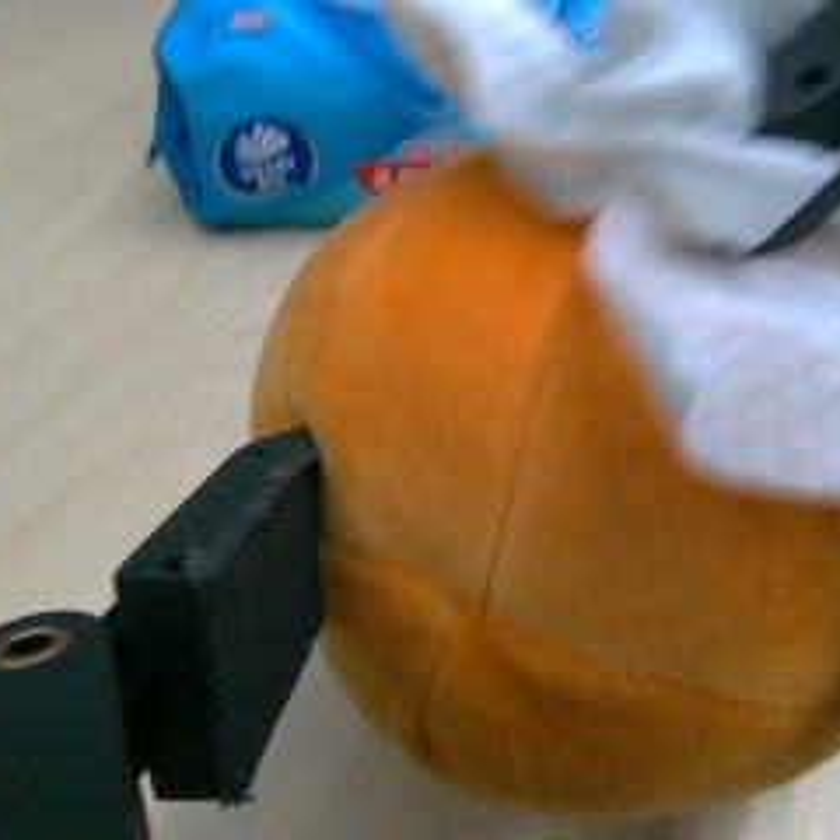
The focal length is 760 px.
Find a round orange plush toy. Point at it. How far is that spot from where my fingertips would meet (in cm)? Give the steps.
Where the fingertips would meet: at (593, 470), depth ~ 11.4 cm
Round orange plush toy: at (603, 638), depth ~ 9.5 cm
Ahead = object depth - fingertip depth = 9.5 - 11.4 = -1.9 cm
Right of the fingertips ~ 0.0 cm
Down from the fingertips ~ 2.0 cm
Distance = sqrt(ahead**2 + right**2 + down**2) = sqrt((-1.9)**2 + 0.0**2 + 2.0**2) = 2.8 cm
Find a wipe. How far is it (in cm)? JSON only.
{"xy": [824, 390], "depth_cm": 8.1}
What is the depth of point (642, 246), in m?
0.087
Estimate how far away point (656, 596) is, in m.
0.095
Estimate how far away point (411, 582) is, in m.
0.084
